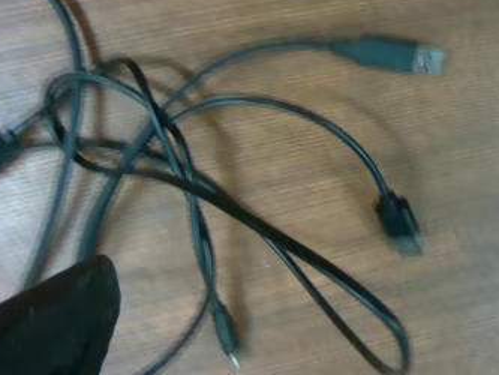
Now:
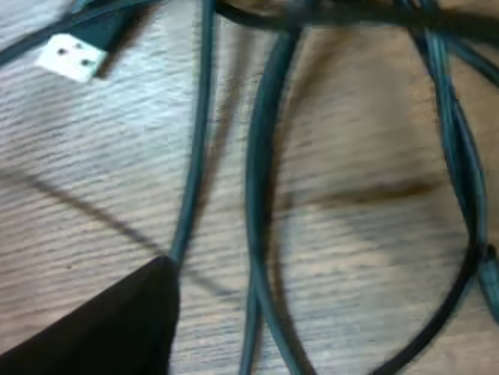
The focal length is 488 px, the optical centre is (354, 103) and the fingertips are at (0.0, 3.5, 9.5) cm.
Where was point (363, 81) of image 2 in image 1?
[159, 206]
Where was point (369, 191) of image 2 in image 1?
[157, 273]
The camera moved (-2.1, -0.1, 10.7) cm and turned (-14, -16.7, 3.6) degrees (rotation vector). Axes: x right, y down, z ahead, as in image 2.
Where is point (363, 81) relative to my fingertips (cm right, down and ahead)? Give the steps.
Same point in image 1: (159, 206)
Lens distortion: small
Corrected for the turn = (159, 206) rotated by (14, 16.7, -3.6) degrees = (316, 88)
Disparity in x = 316 - 363 = -47 px
Pixels from centre = 316 - 354 = -38 px
Depth = (focal length × move right - pixels from centre × move ahead) / disparity = (488 × (-2.1) - (-38) × 10.7) / (-47) = (-1024.8 - (-406.6)) / (-47) = -618.2 / (-47) = 13.2 cm
Right of the camera = (x - centre x) × depth / focal length = (363 - 354) × 13.2 / 488 = 0.2 cm
Down from the camera = (y - centre y) × depth / focal length = (81 - 103) × 13.2 / 488 = -0.6 cm
From the fingertips = (right, down, depth) - fingertips = (0.2, -0.6, 13.2) - (0.0, 3.5, 9.5) = (0.2, -4.1, 3.7) cm
Between the fingers? no
